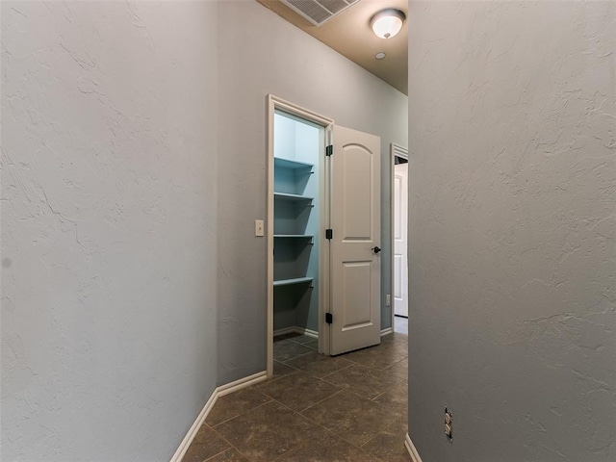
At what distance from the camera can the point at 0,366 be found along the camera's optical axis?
0.56 metres

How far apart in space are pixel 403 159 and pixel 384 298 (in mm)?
1829

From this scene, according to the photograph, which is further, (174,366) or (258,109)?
(258,109)

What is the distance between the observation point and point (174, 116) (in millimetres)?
1354

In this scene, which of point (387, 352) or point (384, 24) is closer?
point (384, 24)

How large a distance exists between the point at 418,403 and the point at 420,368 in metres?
0.18

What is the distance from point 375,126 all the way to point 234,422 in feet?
9.53

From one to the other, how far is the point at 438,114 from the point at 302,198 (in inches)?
88.1

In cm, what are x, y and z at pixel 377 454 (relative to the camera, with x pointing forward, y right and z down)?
(146, 33, 106)

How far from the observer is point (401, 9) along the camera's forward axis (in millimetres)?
2330

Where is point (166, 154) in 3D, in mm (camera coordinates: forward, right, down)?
(1276, -581, -316)

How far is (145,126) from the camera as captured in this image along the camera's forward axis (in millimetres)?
1107

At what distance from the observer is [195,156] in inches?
63.5

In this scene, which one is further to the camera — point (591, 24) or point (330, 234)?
point (330, 234)

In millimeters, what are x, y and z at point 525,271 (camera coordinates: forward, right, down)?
(751, 527, 99)

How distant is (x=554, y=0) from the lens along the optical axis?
0.66m

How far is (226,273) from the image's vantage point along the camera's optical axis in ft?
6.73

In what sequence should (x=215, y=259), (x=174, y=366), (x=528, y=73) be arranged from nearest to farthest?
(x=528, y=73)
(x=174, y=366)
(x=215, y=259)

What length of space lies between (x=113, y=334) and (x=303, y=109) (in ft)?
7.20

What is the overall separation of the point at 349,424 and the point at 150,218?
4.90 feet

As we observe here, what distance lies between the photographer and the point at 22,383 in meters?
0.61

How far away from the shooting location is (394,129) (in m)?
3.49

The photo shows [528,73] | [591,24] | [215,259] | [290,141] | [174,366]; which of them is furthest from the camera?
[290,141]
